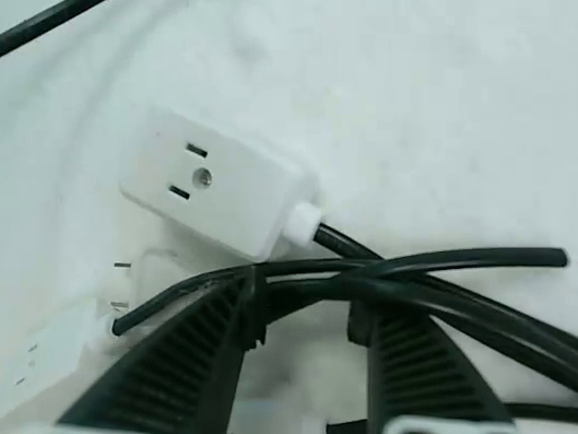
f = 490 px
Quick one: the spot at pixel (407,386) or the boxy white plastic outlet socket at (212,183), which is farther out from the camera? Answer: the boxy white plastic outlet socket at (212,183)
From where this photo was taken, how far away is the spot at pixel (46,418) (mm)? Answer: 152 millimeters
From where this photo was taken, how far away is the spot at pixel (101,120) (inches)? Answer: 6.6 inches
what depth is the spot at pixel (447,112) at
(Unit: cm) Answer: 12.0 centimeters
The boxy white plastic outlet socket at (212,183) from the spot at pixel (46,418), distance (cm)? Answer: 9.3 centimeters
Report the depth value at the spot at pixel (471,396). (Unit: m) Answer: 0.086 meters
